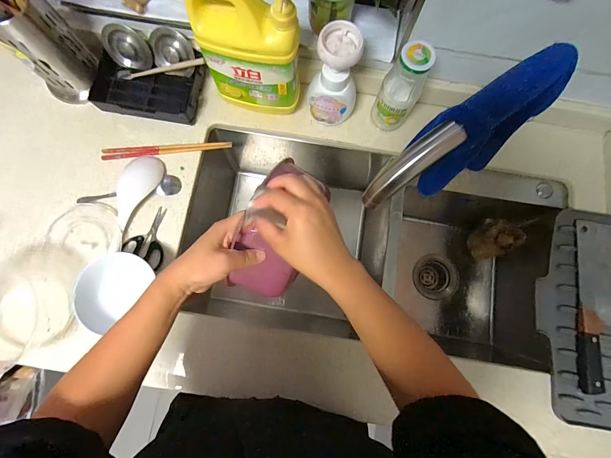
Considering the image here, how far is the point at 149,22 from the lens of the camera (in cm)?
52.6

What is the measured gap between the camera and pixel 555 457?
1.592ft

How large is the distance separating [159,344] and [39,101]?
554 millimetres

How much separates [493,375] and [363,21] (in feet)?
2.083

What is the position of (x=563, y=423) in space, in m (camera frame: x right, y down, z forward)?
(0.419, 0.316, 0.486)

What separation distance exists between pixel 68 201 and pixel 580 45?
0.889 meters

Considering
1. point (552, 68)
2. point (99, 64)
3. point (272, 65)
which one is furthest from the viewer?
point (99, 64)

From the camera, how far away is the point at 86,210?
0.541 m

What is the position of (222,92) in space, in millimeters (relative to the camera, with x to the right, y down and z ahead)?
(-146, -239, 526)

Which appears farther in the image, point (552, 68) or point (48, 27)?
point (48, 27)

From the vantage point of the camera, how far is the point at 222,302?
731 mm

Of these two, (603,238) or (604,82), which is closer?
(604,82)

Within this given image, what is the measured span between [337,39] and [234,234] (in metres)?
0.316

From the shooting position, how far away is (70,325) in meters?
0.511

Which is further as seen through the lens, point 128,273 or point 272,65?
point 128,273

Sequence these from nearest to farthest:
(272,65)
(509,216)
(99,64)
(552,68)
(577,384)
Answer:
(552,68)
(272,65)
(577,384)
(99,64)
(509,216)

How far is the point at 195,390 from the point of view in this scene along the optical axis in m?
0.484

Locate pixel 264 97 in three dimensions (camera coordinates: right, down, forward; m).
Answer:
(-0.069, -0.223, 0.509)

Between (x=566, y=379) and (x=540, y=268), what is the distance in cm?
18.5

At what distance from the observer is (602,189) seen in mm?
560

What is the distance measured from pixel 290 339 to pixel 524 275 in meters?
0.471

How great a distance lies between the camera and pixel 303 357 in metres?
0.512

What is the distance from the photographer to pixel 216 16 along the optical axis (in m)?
0.389
